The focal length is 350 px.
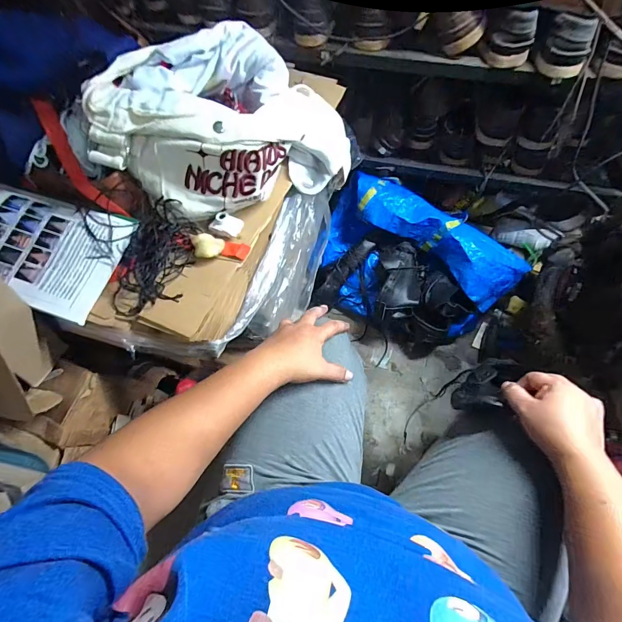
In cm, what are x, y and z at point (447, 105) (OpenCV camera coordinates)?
(29.8, -44.7, 75.3)

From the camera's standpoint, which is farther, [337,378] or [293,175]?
[293,175]

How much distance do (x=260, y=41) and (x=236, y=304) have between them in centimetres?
35.4

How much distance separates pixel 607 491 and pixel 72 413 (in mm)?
639

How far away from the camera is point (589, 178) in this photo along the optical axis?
796 millimetres

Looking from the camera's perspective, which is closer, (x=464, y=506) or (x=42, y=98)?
(x=464, y=506)

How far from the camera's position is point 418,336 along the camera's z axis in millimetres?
886

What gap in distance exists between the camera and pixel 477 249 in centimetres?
76.9

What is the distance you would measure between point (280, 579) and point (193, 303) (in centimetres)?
34.4

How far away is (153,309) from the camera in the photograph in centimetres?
45.9

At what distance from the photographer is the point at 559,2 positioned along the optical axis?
51.4cm

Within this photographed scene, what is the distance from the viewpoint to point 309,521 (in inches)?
10.25

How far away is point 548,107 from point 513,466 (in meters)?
0.651

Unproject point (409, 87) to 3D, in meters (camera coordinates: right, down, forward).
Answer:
(0.215, -0.486, 0.752)

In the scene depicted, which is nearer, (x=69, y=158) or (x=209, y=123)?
(x=209, y=123)

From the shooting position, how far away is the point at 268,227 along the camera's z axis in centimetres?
53.1

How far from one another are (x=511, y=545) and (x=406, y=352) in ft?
1.883

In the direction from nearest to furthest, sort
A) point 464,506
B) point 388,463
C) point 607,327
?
point 464,506 → point 607,327 → point 388,463

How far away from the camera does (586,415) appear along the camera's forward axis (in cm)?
37.4

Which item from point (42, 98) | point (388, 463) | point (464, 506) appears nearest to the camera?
point (464, 506)

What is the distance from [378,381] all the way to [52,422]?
0.653 m

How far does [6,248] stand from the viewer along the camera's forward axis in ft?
1.573

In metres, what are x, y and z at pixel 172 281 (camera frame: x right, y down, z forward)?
(-0.189, -0.041, 0.472)
